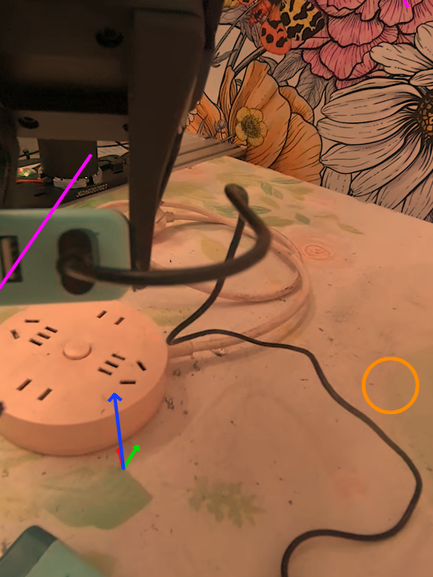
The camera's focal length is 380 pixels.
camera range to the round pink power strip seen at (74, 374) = 206 mm
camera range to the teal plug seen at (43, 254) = 102 mm
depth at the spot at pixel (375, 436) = 233 mm
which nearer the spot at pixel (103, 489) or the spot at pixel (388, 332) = The spot at pixel (103, 489)
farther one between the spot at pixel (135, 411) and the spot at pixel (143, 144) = The spot at pixel (135, 411)
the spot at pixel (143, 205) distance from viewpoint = 123 mm
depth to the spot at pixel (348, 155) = 573 mm
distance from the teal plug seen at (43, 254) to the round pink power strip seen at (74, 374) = 123 mm
